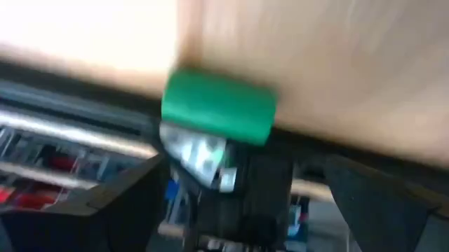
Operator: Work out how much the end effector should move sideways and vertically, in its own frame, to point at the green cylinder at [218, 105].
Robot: Left: 1.4 cm and up: 2.5 cm
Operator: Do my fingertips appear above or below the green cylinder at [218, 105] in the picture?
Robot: Below
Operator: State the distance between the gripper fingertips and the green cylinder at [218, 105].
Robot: About 3.8 cm
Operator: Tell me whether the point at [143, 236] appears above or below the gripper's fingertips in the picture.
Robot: Below
